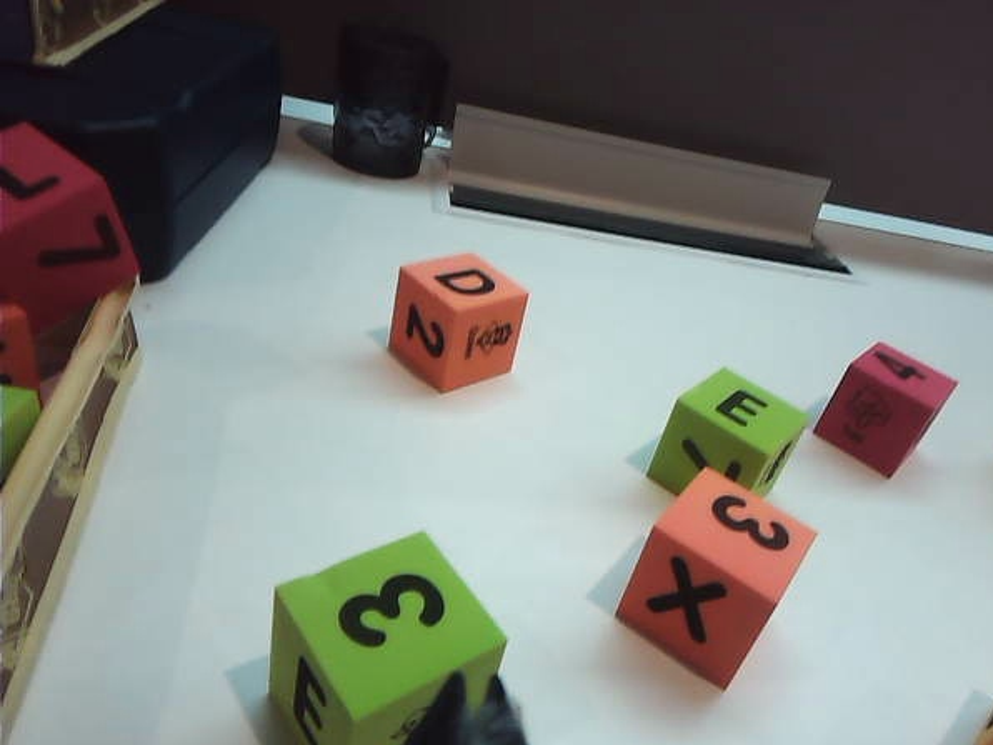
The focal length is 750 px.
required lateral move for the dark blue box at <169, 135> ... Left.
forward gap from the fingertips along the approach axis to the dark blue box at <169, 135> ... 34 centimetres.
